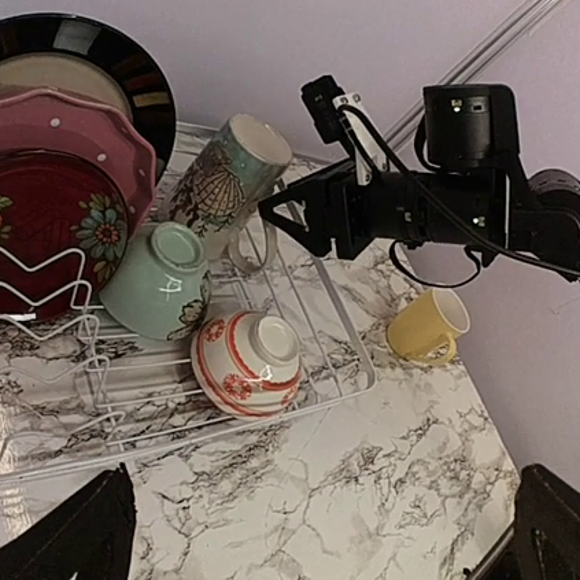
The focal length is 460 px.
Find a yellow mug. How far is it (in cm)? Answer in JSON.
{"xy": [433, 320], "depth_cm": 60.3}
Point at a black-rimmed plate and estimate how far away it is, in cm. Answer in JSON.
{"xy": [33, 34], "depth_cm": 23.2}
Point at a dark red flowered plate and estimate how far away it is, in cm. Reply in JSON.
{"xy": [37, 203], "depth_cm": 28.7}
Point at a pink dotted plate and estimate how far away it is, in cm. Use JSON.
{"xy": [40, 119], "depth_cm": 25.0}
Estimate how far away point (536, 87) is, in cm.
72.2
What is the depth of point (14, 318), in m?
0.294
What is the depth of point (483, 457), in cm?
64.9
